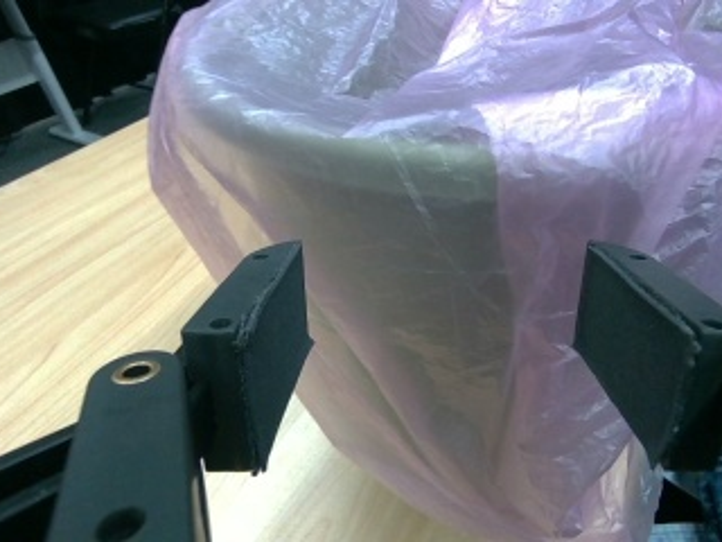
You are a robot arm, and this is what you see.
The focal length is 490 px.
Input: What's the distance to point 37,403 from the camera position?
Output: Around 31.3 centimeters.
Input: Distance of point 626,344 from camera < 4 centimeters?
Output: No.
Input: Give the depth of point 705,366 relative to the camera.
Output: Around 6.6 centimeters.
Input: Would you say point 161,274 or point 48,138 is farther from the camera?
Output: Point 48,138.
